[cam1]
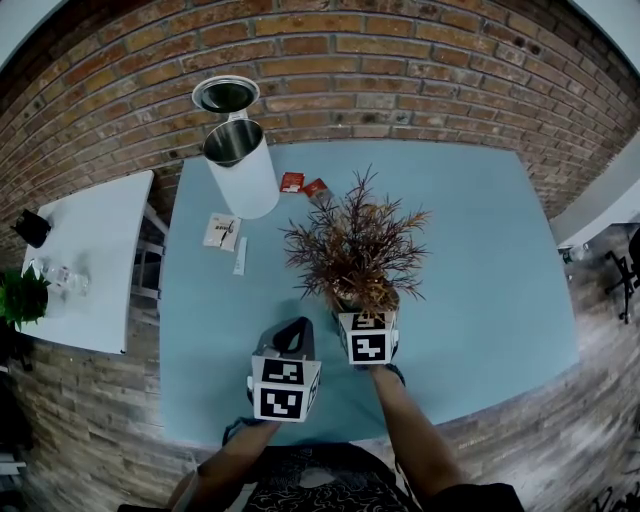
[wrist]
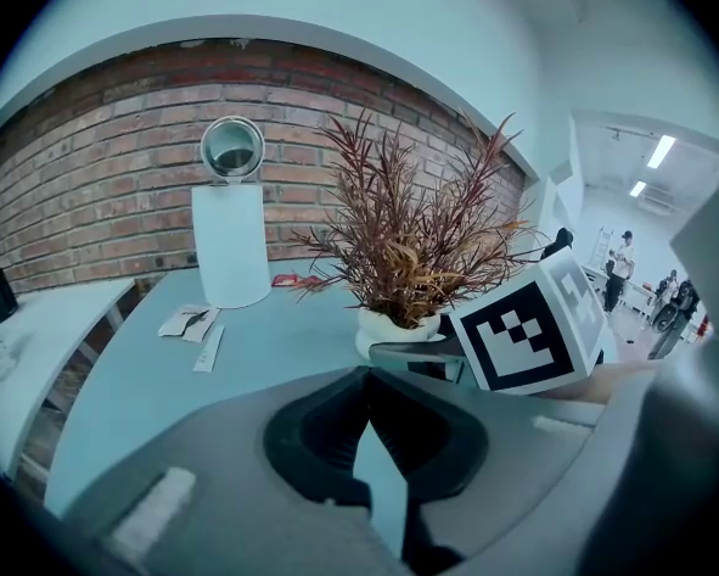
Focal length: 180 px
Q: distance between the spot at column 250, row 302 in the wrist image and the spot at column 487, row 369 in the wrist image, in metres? 0.376 m
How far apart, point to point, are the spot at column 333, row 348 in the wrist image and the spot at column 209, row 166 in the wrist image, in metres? 0.436 m
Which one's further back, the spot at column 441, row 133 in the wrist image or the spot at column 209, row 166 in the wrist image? the spot at column 441, row 133 in the wrist image
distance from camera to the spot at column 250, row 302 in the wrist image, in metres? 0.330 m
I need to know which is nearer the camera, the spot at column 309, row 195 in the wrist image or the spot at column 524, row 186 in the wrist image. the spot at column 309, row 195 in the wrist image
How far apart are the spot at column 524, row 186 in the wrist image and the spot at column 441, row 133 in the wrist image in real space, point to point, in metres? 1.059 m
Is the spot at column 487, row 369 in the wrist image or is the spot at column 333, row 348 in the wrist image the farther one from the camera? the spot at column 333, row 348 in the wrist image
